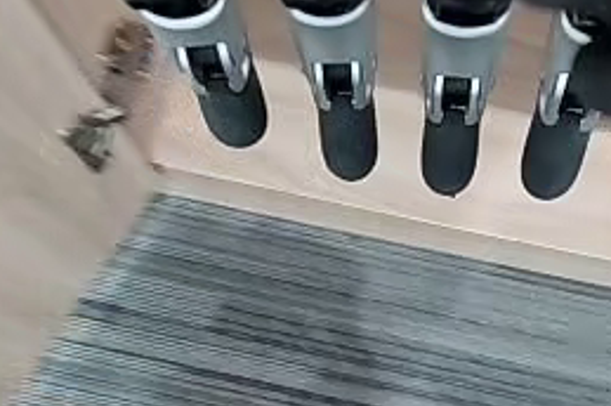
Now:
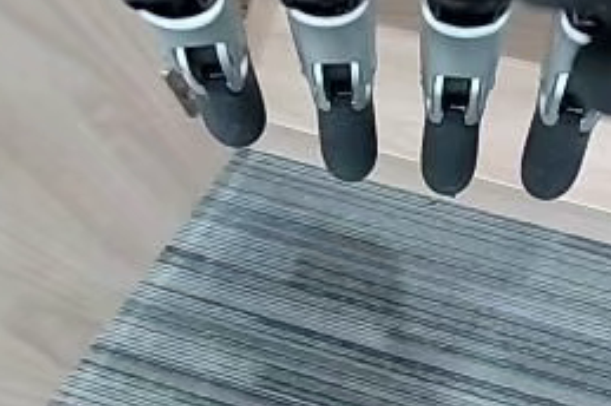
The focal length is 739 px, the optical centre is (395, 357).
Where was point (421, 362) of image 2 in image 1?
[354, 401]
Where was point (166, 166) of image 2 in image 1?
[71, 223]
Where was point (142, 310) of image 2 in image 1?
[59, 367]
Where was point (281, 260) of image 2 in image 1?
[204, 307]
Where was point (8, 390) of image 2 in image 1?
out of view
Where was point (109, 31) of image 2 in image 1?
out of view
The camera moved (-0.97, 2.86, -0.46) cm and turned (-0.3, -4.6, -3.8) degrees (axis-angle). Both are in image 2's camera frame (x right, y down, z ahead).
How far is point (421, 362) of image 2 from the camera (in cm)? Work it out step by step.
Same point in image 1: (354, 401)
Lens distortion: small
Corrected for the turn = (354, 401) rotated by (0.3, 4.6, 3.8) degrees = (411, 396)
Disparity in y = 396 - 362 = 34 px
Pixels from centre = 396 - 357 = 39 px
Depth = (focal length · move down - pixels from centre · move ahead) / disparity = (739 · 2.86 - 39 · (-0.46)) / 34 = (2113.54 - (-17.94)) / 34 = 2131.48 / 34 = 62.7 cm
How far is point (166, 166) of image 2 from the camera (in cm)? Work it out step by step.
Same point in image 1: (71, 223)
Lens distortion: small
Corrected for the turn = (71, 223) rotated by (0.3, 4.6, 3.8) degrees = (148, 205)
Disparity in y = 205 - 166 = 39 px
Pixels from centre = 205 - 357 = -152 px
Depth = (focal length · move down - pixels from centre · move ahead) / disparity = (739 · 2.86 - (-152) · (-0.46)) / 39 = (2113.54 - 69.92) / 39 = 2043.62 / 39 = 52.4 cm
